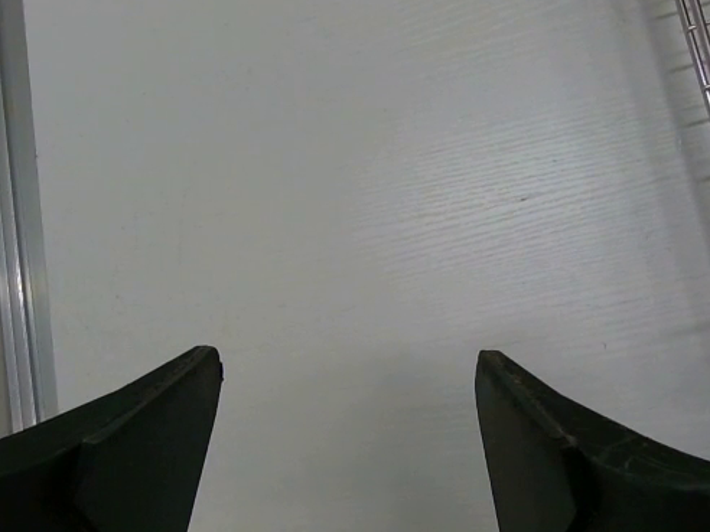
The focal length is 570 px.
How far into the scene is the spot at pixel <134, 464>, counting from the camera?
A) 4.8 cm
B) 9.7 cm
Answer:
B)
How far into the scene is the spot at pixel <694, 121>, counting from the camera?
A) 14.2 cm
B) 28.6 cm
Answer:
B)
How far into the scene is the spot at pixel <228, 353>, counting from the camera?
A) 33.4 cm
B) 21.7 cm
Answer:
A)
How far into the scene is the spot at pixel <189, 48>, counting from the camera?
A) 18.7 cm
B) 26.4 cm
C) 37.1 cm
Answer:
C)
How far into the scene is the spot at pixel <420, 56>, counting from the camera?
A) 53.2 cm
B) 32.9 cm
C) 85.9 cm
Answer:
B)
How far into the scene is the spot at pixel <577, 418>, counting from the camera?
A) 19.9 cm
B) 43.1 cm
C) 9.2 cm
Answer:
C)
